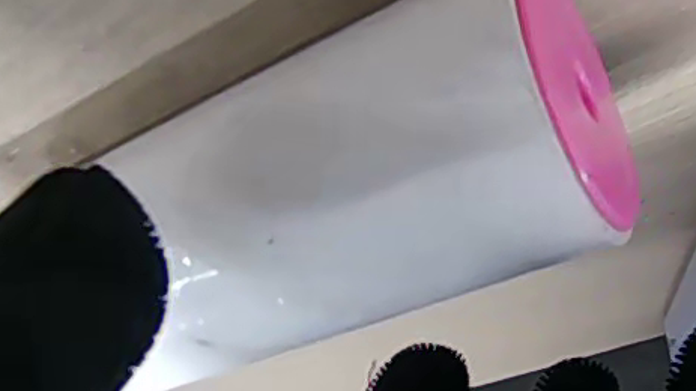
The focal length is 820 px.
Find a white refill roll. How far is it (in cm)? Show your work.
Location: (400, 170)
Edges: (301, 50), (388, 316)
Span in the image = sqrt((388 - 301)^2 + (316 - 50)^2) = 280 px
Real span ≈ 3.9 cm
Distance from the camera = focal length * real span / span in the image = 820 * 3.9 / 280 = 11.4 cm
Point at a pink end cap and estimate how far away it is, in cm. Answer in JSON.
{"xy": [615, 188], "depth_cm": 11.7}
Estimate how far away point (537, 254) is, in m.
0.111
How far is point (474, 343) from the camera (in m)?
0.338
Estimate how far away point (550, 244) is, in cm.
10.9
